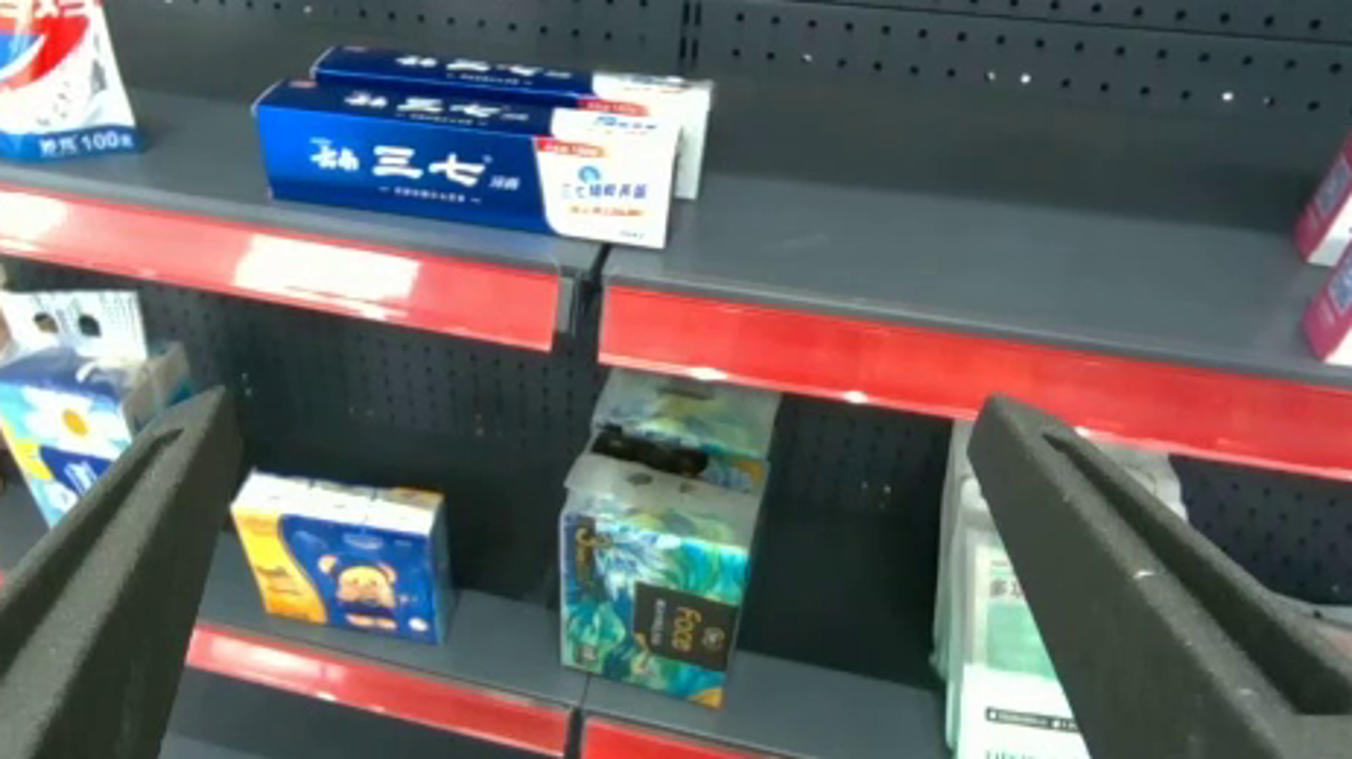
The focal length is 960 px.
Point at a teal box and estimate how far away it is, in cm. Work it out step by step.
Position in the image: (652, 526)
Edges: (562, 561), (742, 599)
Apparent size = sqrt((742 - 562)^2 + (599 - 561)^2) = 184 px
Physical size ≈ 12.9 cm
Depth = focal length * physical size / apparent size = 960 * 12.9 / 184 = 67.3 cm
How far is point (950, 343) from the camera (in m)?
0.46
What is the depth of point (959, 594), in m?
0.75
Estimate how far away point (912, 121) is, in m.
0.63
